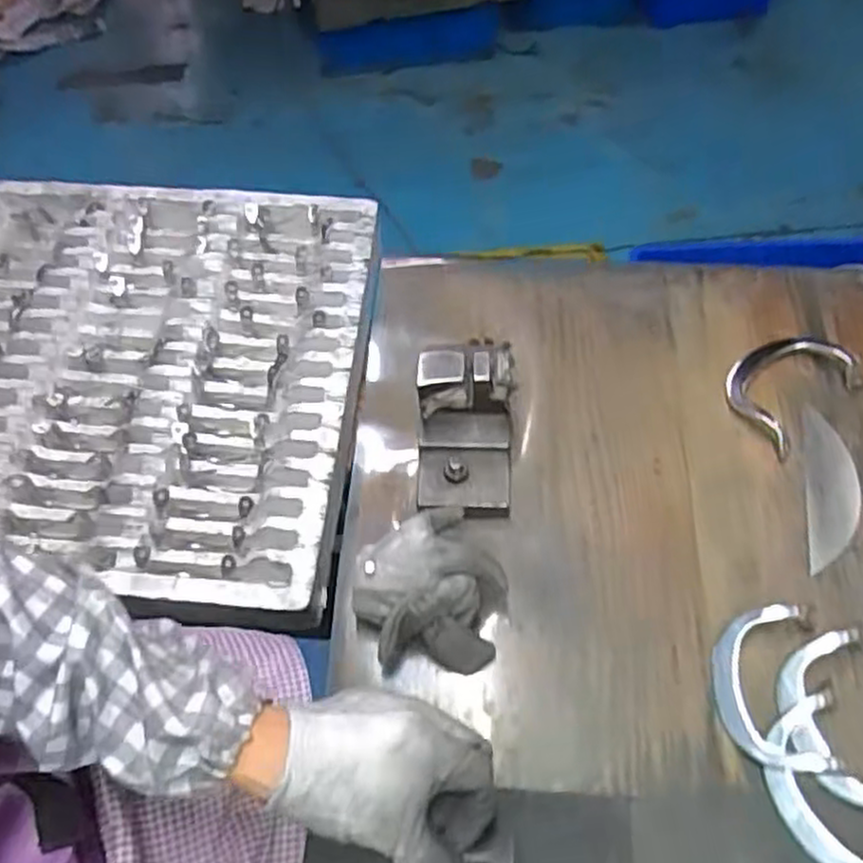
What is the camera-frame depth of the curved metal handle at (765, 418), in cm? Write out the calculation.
Edges: (749, 425), (833, 343)
True span parallel to the image plane ≈ 8.7 cm
Span in pixels = √((833 − 749)² + (425 − 343)²) = 117 px
Focal length ≈ 760 px
Distance from the camera = focal length × true span / span in pixels = 760 × 8.7 / 117 = 56.5 cm
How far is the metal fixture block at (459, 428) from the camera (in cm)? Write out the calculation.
Edges: (473, 340), (472, 516)
True span parallel to the image plane ≈ 11.8 cm
Span in pixels = √((473 − 472)² + (516 − 340)²) = 176 px
Distance from the camera = focal length × true span / span in pixels = 760 × 11.8 / 176 = 51.0 cm
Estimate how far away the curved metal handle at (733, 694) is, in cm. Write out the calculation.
Edges: (770, 605), (758, 765)
True span parallel to the image plane ≈ 9.4 cm
Span in pixels = √((770 − 758)² + (765 − 605)²) = 160 px
Distance from the camera = focal length × true span / span in pixels = 760 × 9.4 / 160 = 44.6 cm
